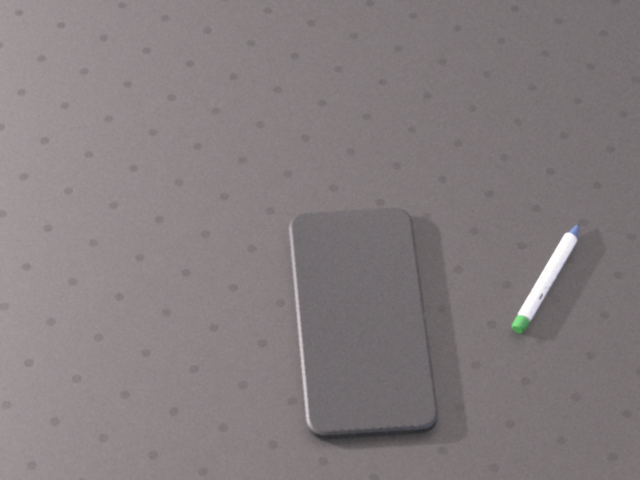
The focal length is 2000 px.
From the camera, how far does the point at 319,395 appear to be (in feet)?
3.83

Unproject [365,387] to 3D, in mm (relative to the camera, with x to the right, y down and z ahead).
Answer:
(27, 86, 1170)

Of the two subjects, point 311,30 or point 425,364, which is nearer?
point 425,364

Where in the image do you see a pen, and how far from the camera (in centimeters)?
(545,280), 121.6 centimeters

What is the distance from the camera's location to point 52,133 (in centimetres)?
128.6

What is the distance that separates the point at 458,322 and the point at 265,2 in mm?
283

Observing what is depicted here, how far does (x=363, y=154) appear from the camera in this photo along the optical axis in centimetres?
128.0

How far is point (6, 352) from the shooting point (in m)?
1.19

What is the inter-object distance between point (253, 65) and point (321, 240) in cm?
15.4

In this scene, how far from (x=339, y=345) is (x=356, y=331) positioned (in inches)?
0.56

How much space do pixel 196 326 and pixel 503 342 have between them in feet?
0.60

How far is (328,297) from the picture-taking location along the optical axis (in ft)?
3.96

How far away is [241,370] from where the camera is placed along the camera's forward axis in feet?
3.89

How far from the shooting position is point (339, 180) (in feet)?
4.16

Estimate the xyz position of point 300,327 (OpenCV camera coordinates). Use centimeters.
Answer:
(-1.2, 5.2, 119.4)

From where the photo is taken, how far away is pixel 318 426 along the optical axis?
3.789 feet
